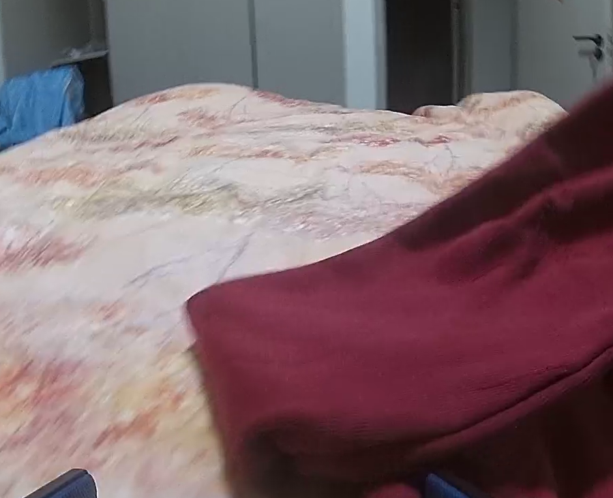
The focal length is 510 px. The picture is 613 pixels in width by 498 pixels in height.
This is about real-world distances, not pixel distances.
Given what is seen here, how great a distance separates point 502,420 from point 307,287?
0.375 ft

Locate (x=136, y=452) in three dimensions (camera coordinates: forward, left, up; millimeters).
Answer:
(173, 64, -76)

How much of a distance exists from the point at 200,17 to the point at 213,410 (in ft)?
9.08

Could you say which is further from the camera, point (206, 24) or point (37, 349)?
point (206, 24)

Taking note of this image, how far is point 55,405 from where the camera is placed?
199 millimetres

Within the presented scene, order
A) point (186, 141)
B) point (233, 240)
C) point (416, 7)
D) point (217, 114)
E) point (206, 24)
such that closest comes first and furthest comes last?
point (233, 240) → point (186, 141) → point (217, 114) → point (206, 24) → point (416, 7)

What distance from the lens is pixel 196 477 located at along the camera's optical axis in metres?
0.16

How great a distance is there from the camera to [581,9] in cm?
193.2

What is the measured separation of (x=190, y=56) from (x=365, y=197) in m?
2.44

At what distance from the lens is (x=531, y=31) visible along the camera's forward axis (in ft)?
7.91

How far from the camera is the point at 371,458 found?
12.9 centimetres

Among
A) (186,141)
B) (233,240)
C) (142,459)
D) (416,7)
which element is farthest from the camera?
(416,7)

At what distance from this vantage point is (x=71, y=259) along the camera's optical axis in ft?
1.17

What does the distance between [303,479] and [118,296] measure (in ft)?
0.62

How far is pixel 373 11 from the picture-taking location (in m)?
2.56

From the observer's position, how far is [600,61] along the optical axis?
6.159 feet

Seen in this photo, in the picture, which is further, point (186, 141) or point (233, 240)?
point (186, 141)

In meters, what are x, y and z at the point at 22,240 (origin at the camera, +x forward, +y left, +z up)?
(0.413, 0.256, 0.017)

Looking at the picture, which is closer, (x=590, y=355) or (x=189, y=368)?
(x=590, y=355)

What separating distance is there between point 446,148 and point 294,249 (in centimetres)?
54.7

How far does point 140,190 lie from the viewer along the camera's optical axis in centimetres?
56.7

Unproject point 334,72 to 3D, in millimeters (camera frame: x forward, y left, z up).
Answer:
(2683, -165, 976)

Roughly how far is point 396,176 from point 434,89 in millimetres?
3941
